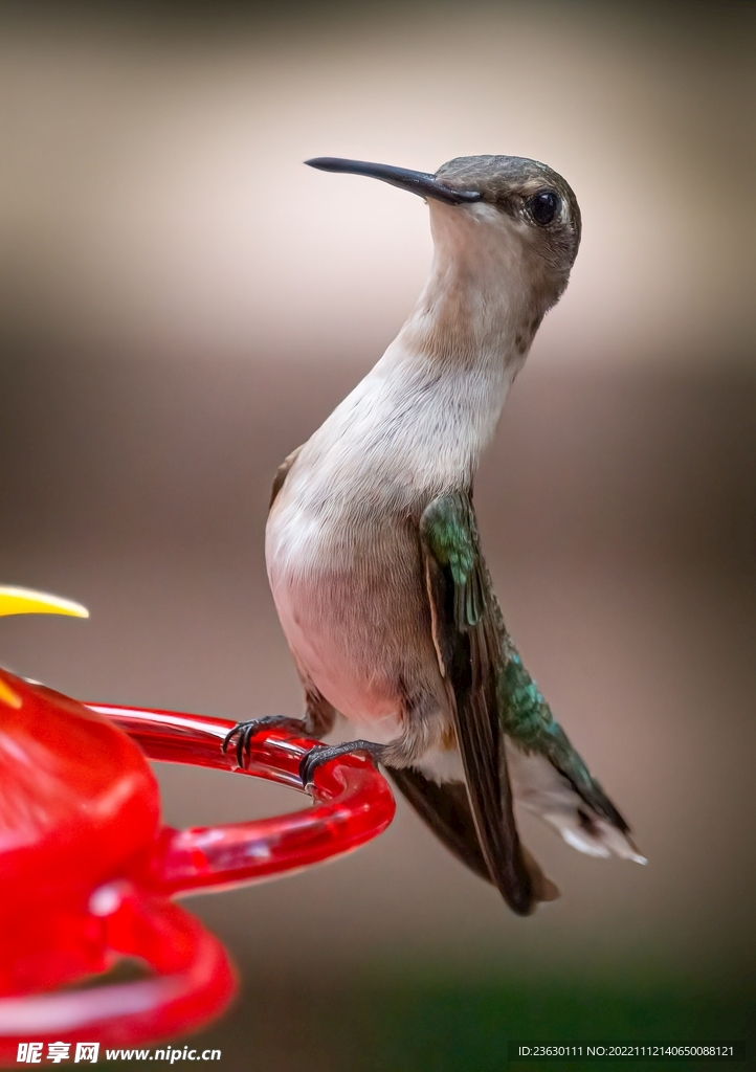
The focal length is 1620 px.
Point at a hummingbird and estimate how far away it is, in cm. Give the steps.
Pixel: (423, 541)
Edges: (439, 836), (449, 161)
Size in pixels = sqrt((449 - 439)^2 + (836 - 161)^2) = 675 px
True size: about 6.7 cm
Depth = focal length * true size / size in pixels = 1620 * 6.7 / 675 = 16.1 cm
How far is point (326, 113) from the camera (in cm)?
19.9
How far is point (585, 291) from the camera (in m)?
0.197
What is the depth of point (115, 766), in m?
0.110
